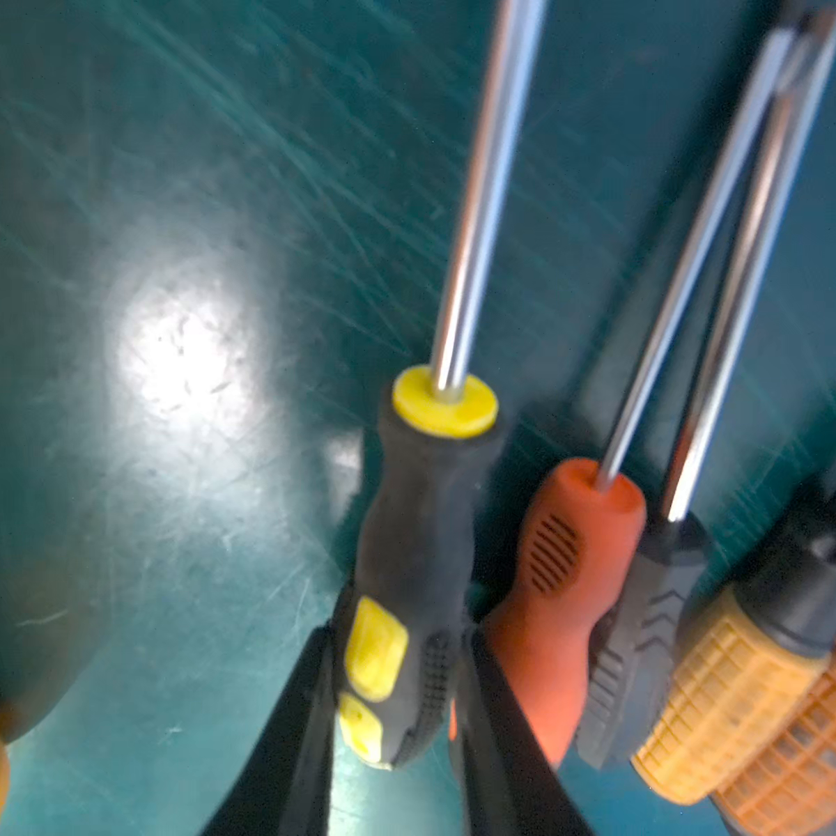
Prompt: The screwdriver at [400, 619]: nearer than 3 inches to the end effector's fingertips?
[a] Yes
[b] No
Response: a

